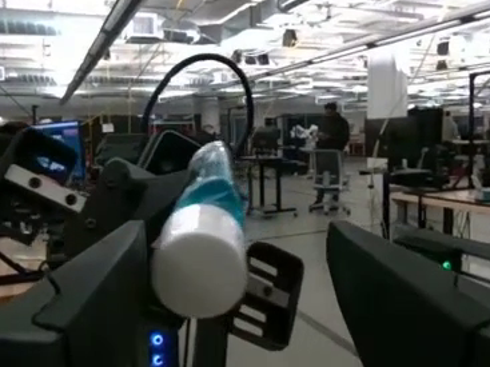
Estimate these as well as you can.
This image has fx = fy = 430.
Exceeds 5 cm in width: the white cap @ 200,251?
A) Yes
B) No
B) No
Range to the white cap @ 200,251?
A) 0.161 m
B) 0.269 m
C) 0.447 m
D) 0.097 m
D) 0.097 m
